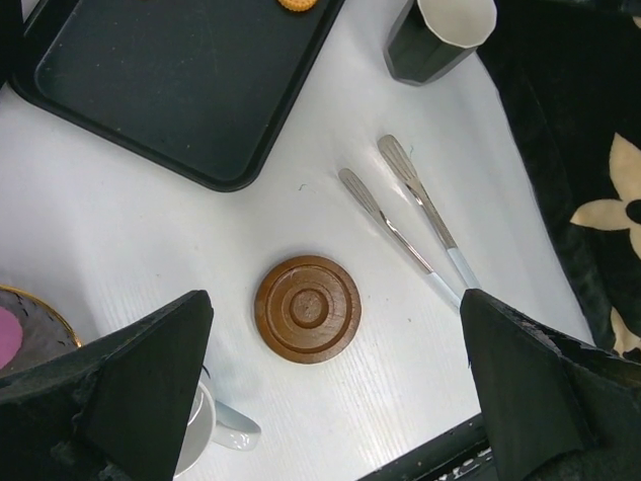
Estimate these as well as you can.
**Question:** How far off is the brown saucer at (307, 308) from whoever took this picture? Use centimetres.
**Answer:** Roughly 44.7 centimetres from the viewpoint.

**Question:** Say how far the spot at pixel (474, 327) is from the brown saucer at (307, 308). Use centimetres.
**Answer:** Roughly 32.5 centimetres in a straight line.

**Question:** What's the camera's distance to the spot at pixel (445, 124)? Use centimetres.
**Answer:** About 51.2 centimetres from the camera.

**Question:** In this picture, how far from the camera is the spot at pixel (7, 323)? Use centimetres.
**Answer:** Its depth is about 36.5 centimetres.

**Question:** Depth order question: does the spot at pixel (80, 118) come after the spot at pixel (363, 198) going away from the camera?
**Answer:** no

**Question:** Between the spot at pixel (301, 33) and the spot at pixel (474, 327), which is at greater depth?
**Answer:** The spot at pixel (301, 33), by depth.

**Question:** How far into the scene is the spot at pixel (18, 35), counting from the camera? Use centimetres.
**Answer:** I'd say 38.3 centimetres.

